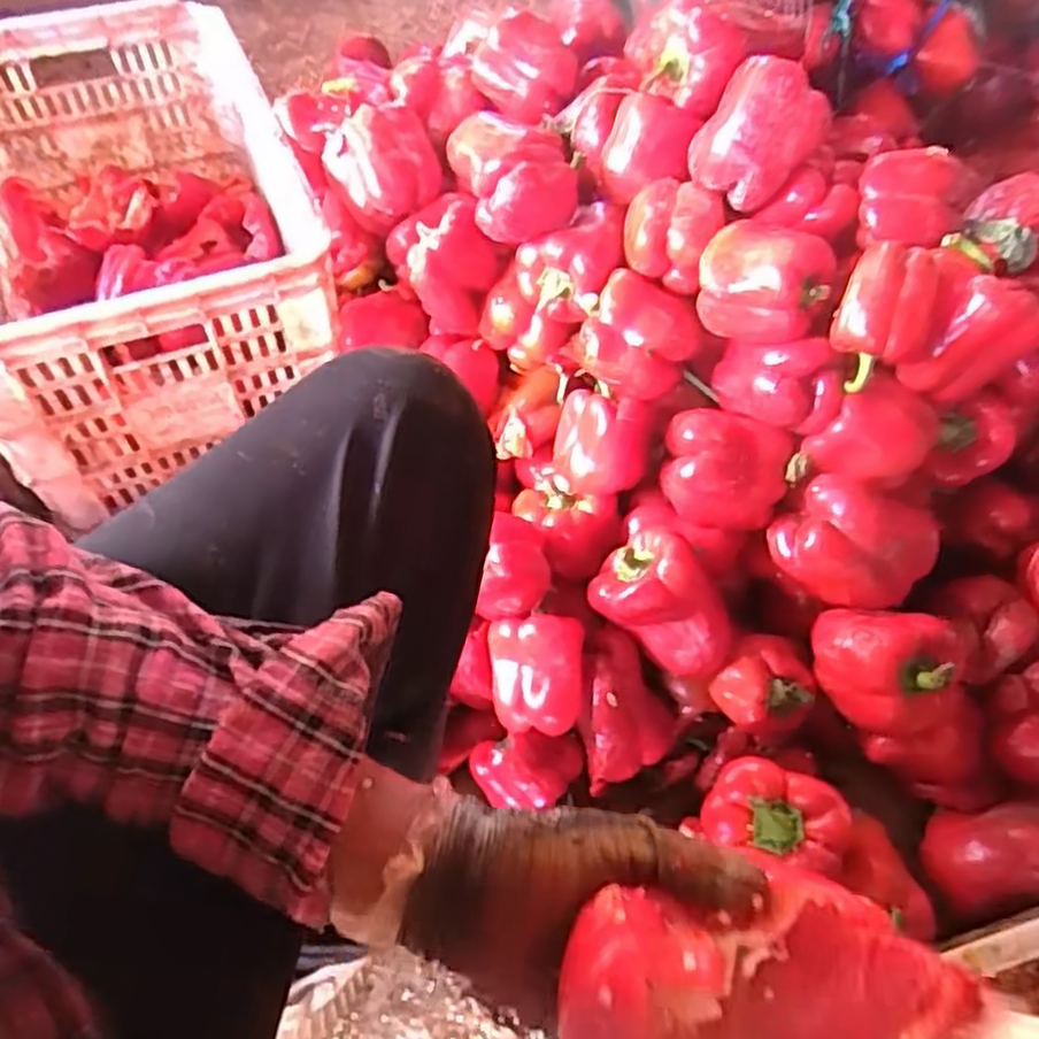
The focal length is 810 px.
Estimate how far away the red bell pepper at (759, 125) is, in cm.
65.0
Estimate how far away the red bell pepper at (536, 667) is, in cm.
67.2
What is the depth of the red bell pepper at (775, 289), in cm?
64.2
